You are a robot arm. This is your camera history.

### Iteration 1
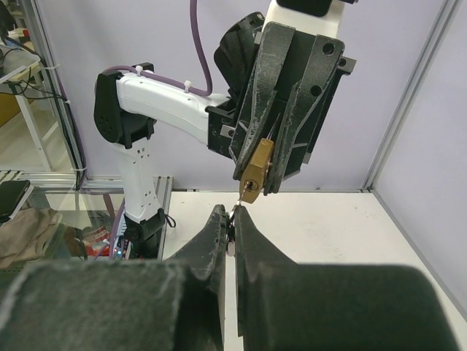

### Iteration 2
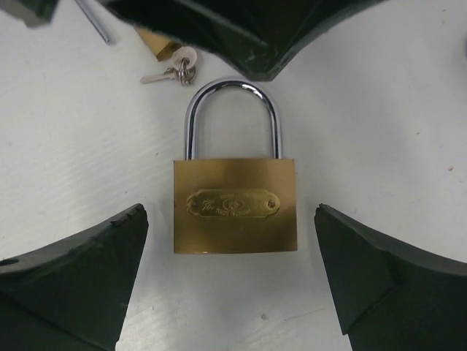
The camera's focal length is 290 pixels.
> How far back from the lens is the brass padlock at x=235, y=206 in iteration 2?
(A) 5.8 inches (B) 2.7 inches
A

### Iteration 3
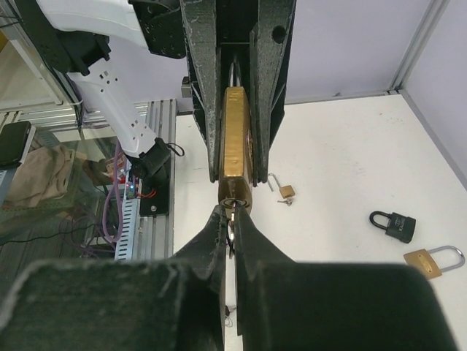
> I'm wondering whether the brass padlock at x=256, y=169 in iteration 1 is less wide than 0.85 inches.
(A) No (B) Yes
B
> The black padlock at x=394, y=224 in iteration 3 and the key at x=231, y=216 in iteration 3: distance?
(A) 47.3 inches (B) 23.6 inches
B
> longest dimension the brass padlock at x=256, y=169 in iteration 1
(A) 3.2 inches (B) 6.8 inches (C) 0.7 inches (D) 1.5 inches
D
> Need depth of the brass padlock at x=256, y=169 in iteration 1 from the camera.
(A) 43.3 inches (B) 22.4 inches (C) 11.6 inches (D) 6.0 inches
D
